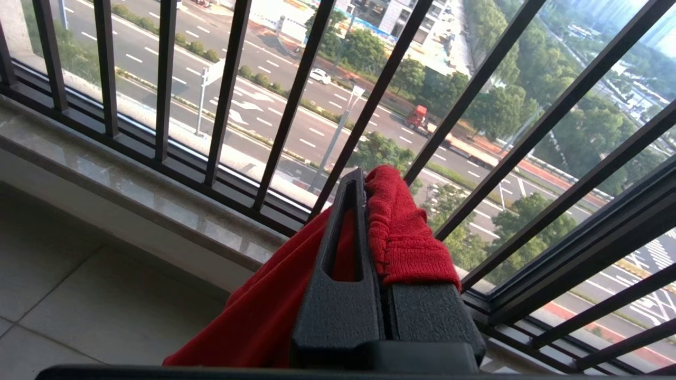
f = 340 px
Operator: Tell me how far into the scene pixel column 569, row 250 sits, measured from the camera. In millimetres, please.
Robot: 741mm.
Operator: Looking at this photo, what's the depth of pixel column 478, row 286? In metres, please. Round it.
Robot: 0.93m.
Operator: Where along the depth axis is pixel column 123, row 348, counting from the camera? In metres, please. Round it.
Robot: 0.84m.
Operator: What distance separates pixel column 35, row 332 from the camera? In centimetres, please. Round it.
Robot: 80cm.
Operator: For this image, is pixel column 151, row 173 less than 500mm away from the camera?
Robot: No.
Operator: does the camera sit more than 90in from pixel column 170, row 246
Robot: No.
